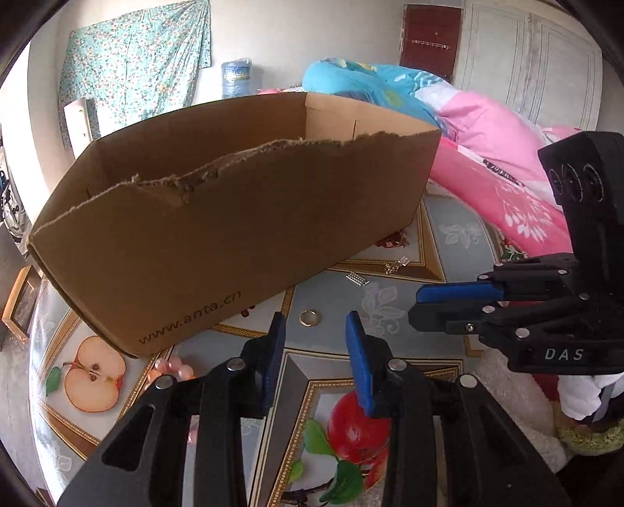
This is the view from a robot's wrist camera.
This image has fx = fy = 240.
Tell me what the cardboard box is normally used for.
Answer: Packing, storing or shipping items
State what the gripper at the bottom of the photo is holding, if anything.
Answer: The gripper's jaws are open and holding nothing.
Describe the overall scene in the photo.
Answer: An open cardboard box with a torn edge sits on a table covered in a fruit-patterned design, with a ring and a few other small items nearby. Black gripper jaws with blue parts reach in from the bottom, and another black gripper device is at the right. Behind the table are colorful bedding, a patterned cloth hanging on a pale wall, and a large plastic bottle.
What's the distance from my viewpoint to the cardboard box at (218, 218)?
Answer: 10.2cm, roughly.
